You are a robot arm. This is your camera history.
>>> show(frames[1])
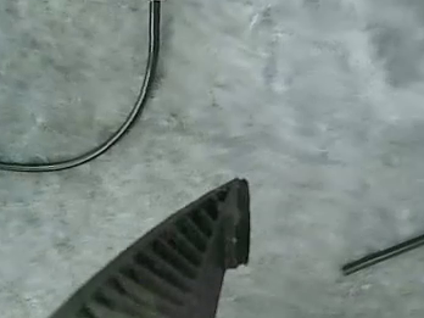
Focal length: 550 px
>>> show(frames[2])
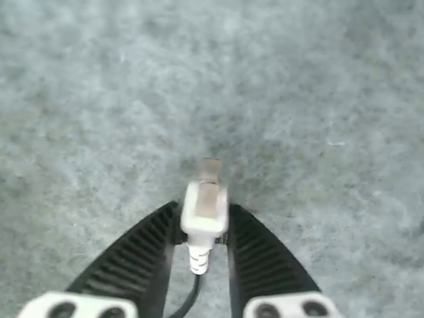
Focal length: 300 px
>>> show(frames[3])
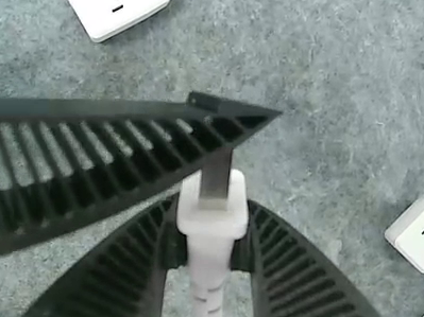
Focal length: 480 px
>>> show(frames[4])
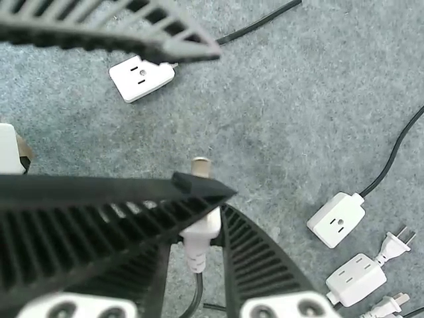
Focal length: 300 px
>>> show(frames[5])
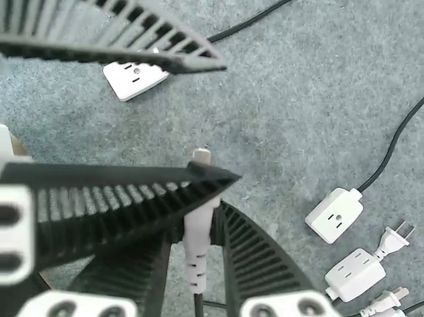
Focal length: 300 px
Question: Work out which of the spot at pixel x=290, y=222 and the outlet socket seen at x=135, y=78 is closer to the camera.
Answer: the outlet socket seen at x=135, y=78

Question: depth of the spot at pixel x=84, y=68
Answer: 10.3 inches

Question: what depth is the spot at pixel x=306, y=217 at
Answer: 11.7 inches

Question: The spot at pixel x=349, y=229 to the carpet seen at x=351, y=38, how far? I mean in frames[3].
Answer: 4.6 inches

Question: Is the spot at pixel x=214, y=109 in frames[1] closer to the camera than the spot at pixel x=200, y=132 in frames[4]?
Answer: yes

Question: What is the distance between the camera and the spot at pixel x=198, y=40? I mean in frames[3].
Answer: 10.8 inches

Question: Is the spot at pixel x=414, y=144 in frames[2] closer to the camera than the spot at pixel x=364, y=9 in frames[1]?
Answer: yes

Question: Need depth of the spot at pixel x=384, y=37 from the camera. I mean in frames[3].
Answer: 11.1 inches

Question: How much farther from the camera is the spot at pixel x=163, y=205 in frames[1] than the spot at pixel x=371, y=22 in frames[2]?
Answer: 6.1 inches

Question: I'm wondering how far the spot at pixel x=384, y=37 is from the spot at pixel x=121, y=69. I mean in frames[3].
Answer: 6.2 inches

